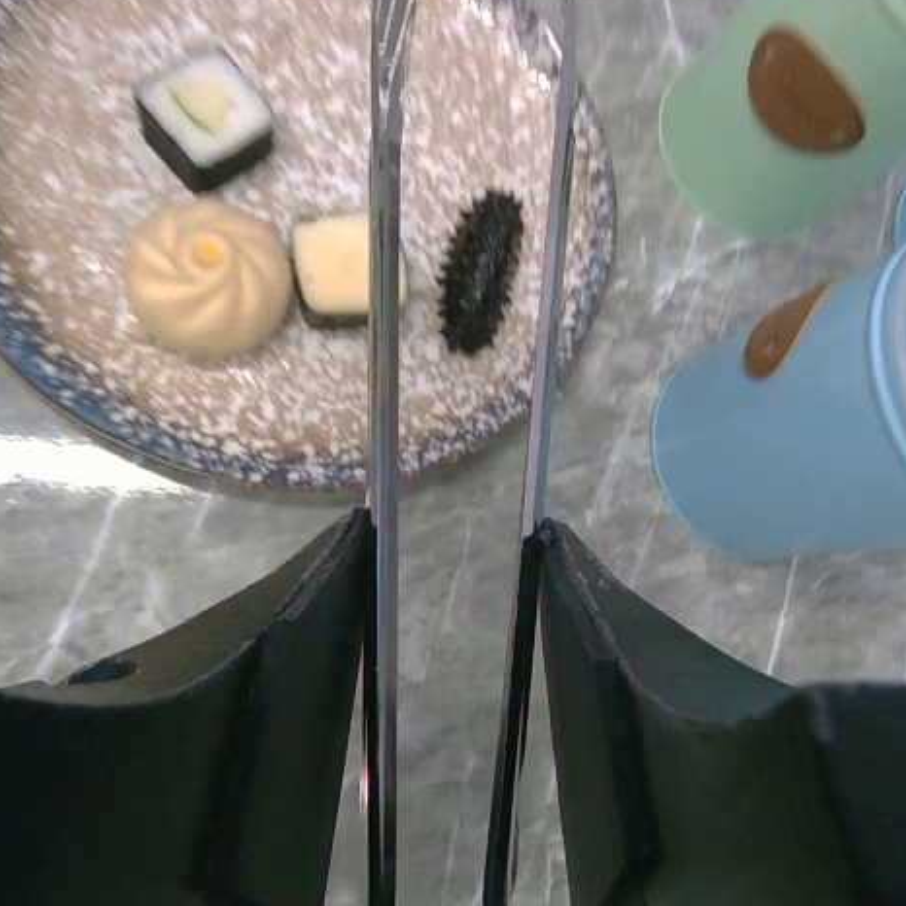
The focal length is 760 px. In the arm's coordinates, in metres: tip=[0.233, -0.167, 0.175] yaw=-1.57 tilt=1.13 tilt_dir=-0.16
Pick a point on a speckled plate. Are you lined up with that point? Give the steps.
Speckled plate: at (41, 177)
Where the gripper would land if lowered vertically: (334, 574)
Error right in the image ≈ -0.121 m
Error up in the image ≈ 0.144 m
Image right, in the arm's axes = (cos(yaw), sin(yaw)) = (cos(-1.57), sin(-1.57)) = (0.001, -1.000)
Image up, in the arm's axes = (-sin(yaw), cos(yaw)) = (1.000, 0.001)
Move = error right × image right + error up × image up = -0.121 × (0.001, -1.000) + 0.144 × (1.000, 0.001) = (0.144, 0.121) m
Target = tip + move = (0.233, -0.167) + (0.144, 0.121) = (0.377, -0.046) m
Length of the move = √(0.144² + 0.121²) = 0.188 m
Lined up (within 0.02 m)? 0.188 ≥ 0.02, so no
